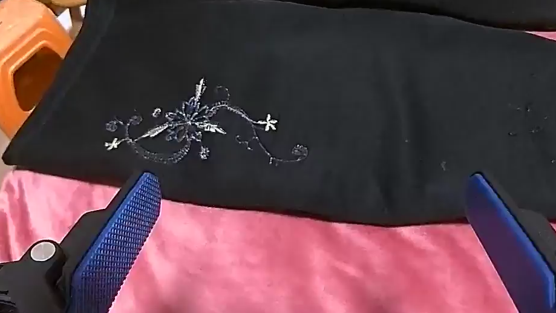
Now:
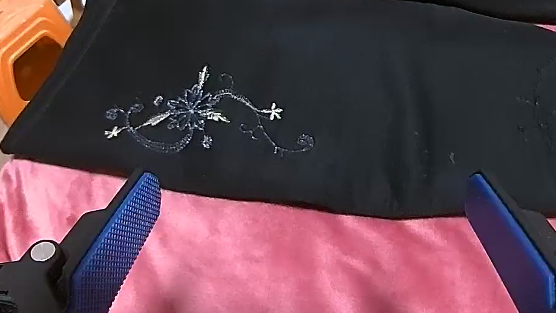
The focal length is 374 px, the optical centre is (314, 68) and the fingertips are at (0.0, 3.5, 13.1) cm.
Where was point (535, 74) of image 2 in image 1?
[528, 80]
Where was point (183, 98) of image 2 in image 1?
[181, 111]
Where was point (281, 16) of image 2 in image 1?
[276, 28]
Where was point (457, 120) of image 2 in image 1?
[448, 128]
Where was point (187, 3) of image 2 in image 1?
[183, 16]
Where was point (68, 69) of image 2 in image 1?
[68, 81]
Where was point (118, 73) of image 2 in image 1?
[117, 85]
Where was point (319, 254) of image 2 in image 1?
[312, 260]
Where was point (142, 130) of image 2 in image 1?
[141, 141]
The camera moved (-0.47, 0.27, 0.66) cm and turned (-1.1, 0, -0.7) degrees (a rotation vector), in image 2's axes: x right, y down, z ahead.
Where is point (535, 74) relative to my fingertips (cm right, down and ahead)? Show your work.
Match in image 1: (528, 80)
Lens distortion: too large to triangulate
Estimated depth ≈ 27.4 cm
Right of the camera ≈ 18.5 cm
Down from the camera ≈ 0.4 cm
Offset = (right, down, depth) − fingertips = (18.5, 0.4, 27.4) − (0.0, 3.5, 13.1) = (18.5, -3.1, 14.3) cm
Between the fingers? no
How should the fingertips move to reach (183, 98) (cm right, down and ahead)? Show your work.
Match in image 1: (181, 111)
Lens distortion: small
Corrected for the turn = (181, 111) rotated by (1.1, 0, 0.7) degrees = (181, 102)
Shift in y = 102 − 98 = 4 px, too small to triangulate
Estimated depth ≈ 26.3 cm
Right of the camera ≈ -9.7 cm
Down from the camera ≈ 2.2 cm
Offset = (right, down, depth) − fingertips = (-9.7, 2.2, 26.3) − (0.0, 3.5, 13.1) = (-9.7, -1.3, 13.2) cm
Between the fingers? no
